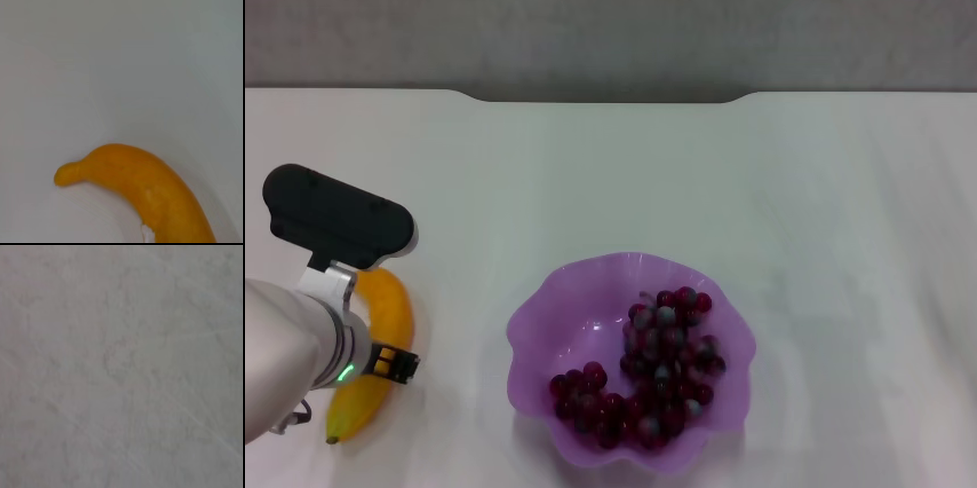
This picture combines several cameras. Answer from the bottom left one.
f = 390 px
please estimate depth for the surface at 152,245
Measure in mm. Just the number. 523
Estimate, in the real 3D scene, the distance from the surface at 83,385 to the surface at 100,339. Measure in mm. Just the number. 65
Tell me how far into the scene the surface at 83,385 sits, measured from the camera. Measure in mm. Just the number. 509
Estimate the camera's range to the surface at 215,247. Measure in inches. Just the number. 20.3
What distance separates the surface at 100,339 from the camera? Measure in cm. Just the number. 51.4
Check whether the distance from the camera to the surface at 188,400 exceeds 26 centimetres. yes
